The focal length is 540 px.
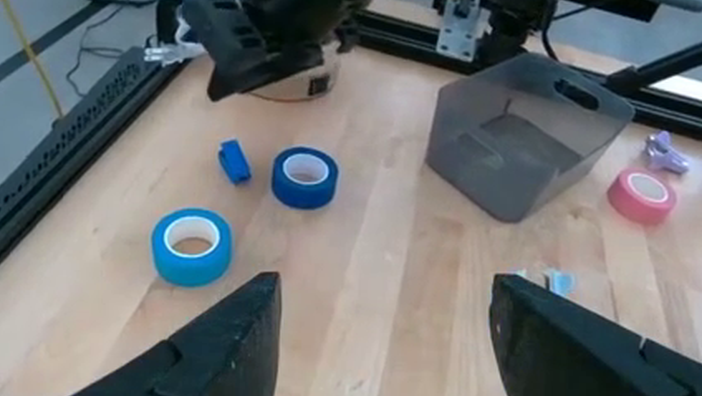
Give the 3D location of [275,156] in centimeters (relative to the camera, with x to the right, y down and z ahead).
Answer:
(-7.7, -4.2, 54.2)

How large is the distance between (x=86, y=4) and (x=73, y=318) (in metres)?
2.455

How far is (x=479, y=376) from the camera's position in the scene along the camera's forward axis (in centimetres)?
40.7

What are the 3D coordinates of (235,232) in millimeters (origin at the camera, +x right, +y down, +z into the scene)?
(-100, 30, 464)

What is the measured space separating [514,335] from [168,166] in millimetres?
460

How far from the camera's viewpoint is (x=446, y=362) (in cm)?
41.0

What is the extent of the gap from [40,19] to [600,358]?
105.42 inches

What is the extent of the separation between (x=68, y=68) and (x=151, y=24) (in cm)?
47.4

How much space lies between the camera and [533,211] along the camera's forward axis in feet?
1.784

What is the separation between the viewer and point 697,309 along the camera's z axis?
497 mm

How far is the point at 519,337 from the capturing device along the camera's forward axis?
0.304ft

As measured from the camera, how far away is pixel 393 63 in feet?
2.356

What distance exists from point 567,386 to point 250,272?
377mm

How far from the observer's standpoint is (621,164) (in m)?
0.643

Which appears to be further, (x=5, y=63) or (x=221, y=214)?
(x=5, y=63)

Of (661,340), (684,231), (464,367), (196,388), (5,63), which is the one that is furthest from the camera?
(5,63)

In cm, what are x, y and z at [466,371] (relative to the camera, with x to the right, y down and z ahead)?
(8.6, 13.1, 40.7)

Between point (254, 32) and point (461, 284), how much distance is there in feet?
0.885

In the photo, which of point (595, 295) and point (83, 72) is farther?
point (83, 72)

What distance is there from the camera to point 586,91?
0.610 meters

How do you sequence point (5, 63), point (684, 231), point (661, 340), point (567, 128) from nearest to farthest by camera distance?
1. point (661, 340)
2. point (684, 231)
3. point (567, 128)
4. point (5, 63)

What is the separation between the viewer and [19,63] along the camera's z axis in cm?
198.3

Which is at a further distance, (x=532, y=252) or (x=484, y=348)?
(x=532, y=252)
